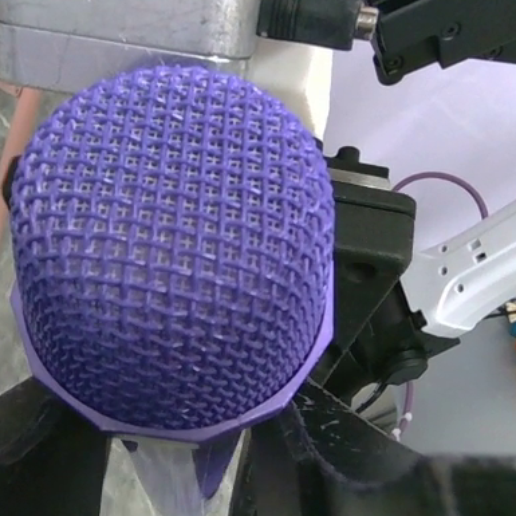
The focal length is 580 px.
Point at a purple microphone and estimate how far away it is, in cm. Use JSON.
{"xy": [174, 199], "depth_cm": 7.1}
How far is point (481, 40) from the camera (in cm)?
19.1
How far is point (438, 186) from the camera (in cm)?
73.8
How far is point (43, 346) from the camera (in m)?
0.078
